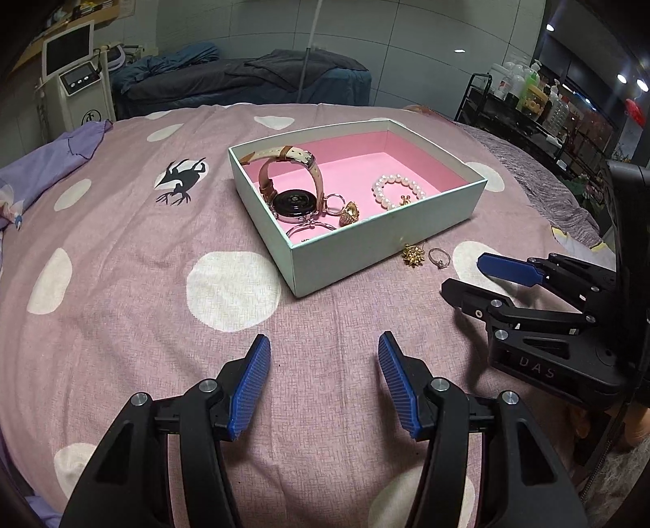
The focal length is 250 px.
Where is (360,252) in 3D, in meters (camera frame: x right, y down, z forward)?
(0.022, -0.014, 0.158)

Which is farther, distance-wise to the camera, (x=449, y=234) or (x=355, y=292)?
(x=449, y=234)

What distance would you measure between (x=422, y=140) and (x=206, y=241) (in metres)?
0.241

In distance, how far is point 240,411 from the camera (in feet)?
0.233

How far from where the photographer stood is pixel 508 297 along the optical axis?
0.116 metres

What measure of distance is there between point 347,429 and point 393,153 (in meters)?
0.300

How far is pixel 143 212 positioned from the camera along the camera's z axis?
190 millimetres

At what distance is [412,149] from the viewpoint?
253 millimetres

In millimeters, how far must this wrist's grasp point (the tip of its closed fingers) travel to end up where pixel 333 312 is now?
26

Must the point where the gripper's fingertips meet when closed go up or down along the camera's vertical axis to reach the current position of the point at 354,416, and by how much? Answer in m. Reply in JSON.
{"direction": "down", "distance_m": 0.041}

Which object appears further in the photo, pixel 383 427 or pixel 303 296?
pixel 303 296

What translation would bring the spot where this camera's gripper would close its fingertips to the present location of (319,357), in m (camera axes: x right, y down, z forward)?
(-0.003, 0.013, 0.005)

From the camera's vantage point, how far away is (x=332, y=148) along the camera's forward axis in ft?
0.843

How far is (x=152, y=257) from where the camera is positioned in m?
0.162

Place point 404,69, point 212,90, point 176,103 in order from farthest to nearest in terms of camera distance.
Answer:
point 404,69 → point 176,103 → point 212,90

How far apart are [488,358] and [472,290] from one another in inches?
2.08

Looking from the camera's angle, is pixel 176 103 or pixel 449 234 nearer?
pixel 449 234

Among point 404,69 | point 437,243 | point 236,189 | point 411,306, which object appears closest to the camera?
point 411,306

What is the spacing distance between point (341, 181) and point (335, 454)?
236 mm

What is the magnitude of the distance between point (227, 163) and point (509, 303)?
11.64 inches

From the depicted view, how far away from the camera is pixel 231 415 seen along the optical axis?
6.6 cm

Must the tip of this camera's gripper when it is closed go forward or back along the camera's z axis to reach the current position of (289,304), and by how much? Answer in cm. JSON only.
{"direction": "forward", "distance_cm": 2.5}

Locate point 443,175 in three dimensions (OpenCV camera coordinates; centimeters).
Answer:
(12.7, -10.6, 23.2)

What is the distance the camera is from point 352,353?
138 mm

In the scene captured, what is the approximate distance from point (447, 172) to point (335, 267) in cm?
17.5

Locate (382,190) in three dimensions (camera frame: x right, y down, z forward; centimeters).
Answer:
(5.7, -8.3, 23.3)

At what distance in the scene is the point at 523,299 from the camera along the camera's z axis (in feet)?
0.532
